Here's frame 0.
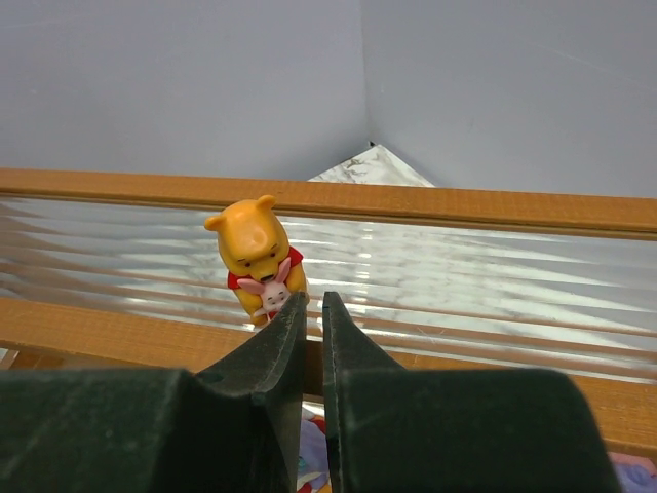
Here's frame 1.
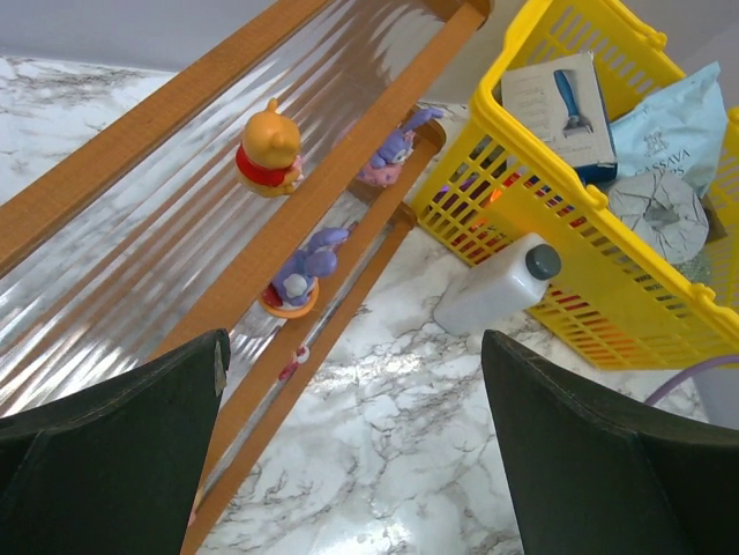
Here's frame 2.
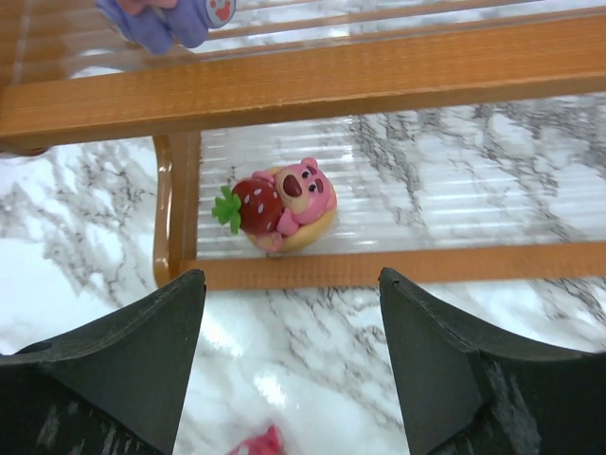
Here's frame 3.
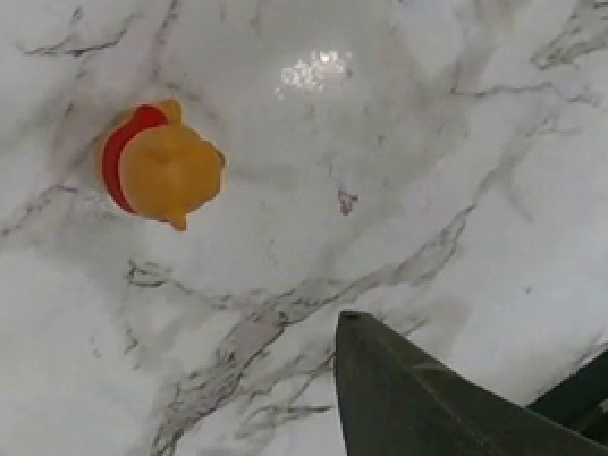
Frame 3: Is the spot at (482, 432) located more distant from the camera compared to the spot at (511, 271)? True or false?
false
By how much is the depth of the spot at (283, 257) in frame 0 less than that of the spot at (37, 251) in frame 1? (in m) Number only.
0.045
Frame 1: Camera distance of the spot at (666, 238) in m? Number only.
0.453
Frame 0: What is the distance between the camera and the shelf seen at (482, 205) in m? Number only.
0.177
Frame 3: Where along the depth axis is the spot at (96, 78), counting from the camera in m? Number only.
0.243
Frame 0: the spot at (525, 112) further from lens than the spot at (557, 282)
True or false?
true
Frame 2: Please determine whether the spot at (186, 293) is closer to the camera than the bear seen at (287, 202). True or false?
true
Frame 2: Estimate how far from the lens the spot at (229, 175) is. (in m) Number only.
0.279
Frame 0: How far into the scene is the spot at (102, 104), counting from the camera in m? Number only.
0.451
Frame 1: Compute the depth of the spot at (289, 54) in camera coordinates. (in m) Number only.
0.274
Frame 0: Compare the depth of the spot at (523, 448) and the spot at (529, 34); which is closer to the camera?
spot at (523, 448)
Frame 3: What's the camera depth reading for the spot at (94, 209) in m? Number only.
0.251
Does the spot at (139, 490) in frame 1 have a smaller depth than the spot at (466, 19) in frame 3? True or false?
true
